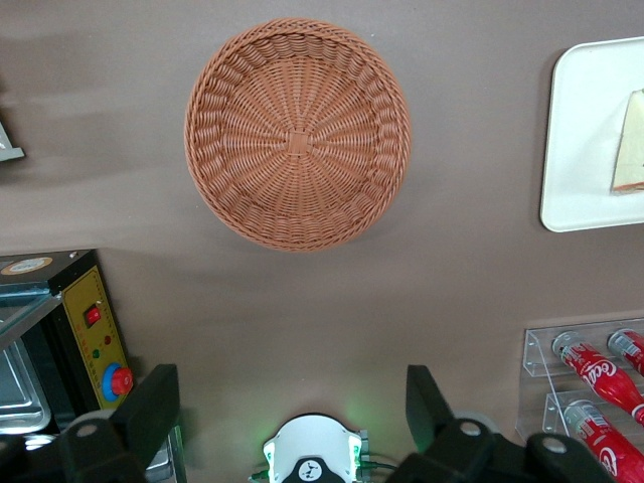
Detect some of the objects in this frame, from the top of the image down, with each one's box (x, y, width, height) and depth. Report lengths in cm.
round wicker basket: [184, 18, 227, 234], 54.2 cm
white rectangular tray: [541, 37, 103, 195], 54.0 cm
clear acrylic bottle rack: [516, 319, 128, 133], 72.7 cm
red soda bottle: [552, 331, 92, 94], 56.8 cm
red soda bottle: [564, 400, 80, 83], 53.2 cm

